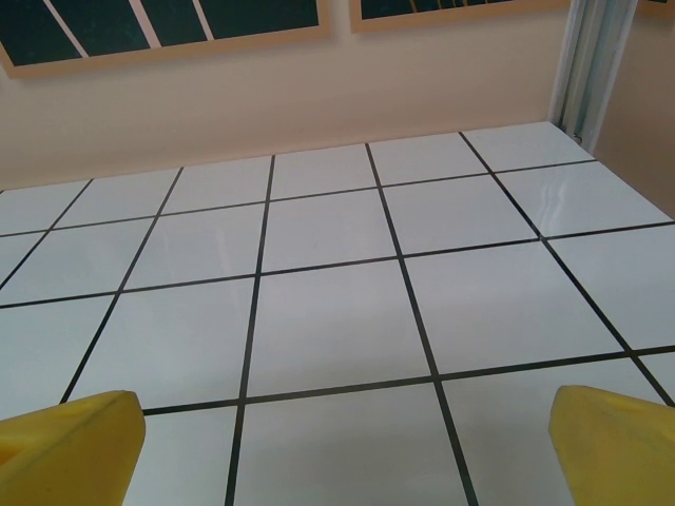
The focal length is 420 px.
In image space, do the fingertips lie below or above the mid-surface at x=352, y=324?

Below.

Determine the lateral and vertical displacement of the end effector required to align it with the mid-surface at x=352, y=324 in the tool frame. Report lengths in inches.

Right 0.3 inches, then down 2.9 inches.

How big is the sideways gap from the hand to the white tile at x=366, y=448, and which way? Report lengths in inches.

Right 0.4 inches.

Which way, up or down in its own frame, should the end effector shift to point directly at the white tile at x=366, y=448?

Down.

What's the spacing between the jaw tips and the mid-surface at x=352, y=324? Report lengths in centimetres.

15.4 centimetres.

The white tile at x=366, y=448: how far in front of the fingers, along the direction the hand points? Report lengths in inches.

2.4 inches.

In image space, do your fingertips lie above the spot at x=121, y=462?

Yes.

